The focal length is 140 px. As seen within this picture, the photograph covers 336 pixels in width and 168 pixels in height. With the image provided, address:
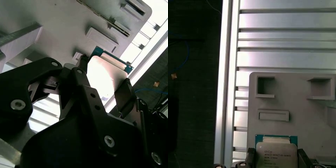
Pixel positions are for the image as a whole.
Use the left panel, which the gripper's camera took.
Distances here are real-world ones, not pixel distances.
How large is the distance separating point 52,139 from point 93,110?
0.089 ft

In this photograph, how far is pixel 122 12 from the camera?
0.700 ft

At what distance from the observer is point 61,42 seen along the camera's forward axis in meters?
0.242

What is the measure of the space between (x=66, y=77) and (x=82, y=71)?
1.5 centimetres

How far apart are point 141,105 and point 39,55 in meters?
0.200

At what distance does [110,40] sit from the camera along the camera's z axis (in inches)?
8.89

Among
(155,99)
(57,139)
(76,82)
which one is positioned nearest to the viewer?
(57,139)

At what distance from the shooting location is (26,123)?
69 mm

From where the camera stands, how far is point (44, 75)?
9.8cm

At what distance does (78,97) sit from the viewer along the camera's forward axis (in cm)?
9.2

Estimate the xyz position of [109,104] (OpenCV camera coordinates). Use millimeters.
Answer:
(58, 48, 316)

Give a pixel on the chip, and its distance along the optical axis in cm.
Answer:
[103, 70], 15.1 cm

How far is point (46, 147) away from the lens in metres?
0.057

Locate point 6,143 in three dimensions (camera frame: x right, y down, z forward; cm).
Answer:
(-3.2, 2.5, 5.9)

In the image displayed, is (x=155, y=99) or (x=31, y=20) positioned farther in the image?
(x=155, y=99)

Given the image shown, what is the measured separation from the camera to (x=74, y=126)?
72 mm

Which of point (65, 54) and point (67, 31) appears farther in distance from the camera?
point (65, 54)

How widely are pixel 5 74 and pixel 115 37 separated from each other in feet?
0.640
